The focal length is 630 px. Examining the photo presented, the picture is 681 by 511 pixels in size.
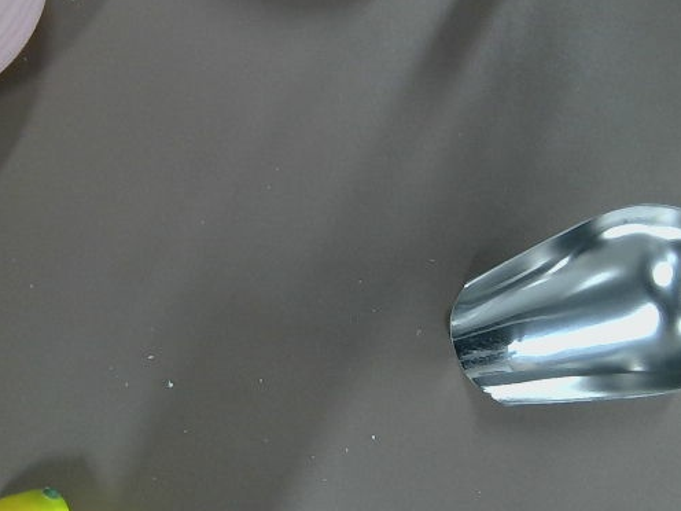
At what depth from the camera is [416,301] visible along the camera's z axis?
0.367 m

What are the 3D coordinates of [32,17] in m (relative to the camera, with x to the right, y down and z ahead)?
(-0.167, -0.129, 0.341)

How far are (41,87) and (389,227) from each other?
22.9 cm

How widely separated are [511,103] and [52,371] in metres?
0.312

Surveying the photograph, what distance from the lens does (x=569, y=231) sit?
343mm

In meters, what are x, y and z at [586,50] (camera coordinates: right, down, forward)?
(0.150, -0.125, 0.390)

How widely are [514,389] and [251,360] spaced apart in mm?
147

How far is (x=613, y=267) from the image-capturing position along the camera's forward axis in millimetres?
348

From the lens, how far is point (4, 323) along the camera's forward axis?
1.197ft

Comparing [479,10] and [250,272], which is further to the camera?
[479,10]

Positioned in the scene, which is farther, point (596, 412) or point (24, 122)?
point (24, 122)

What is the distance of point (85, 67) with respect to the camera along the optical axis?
388 mm

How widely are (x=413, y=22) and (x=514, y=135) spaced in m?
0.093

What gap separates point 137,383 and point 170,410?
0.080ft

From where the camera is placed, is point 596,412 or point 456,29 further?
point 456,29

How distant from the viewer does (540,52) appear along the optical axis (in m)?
0.390

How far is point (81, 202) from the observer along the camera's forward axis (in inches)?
14.79

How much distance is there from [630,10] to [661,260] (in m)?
0.162

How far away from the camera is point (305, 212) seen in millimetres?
375

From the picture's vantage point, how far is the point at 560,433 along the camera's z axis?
35.7cm

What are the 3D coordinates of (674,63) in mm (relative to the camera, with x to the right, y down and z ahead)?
(203, -116, 389)
